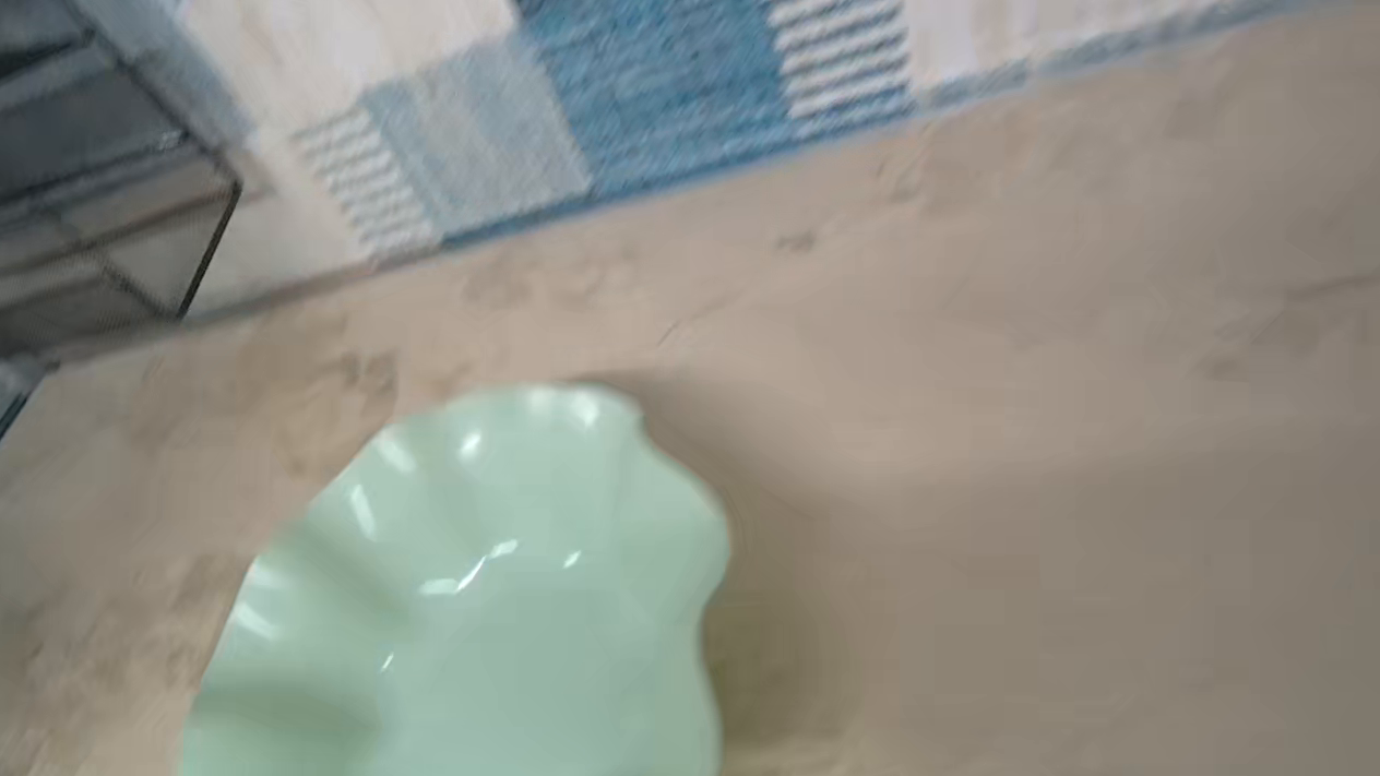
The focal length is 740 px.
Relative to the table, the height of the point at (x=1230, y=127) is zero centimetres.
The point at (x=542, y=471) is four centimetres above the table.
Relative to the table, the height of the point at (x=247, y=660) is five centimetres.
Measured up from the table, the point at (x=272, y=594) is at six centimetres.
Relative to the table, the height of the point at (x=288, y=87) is twelve centimetres.
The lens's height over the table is twenty-seven centimetres.
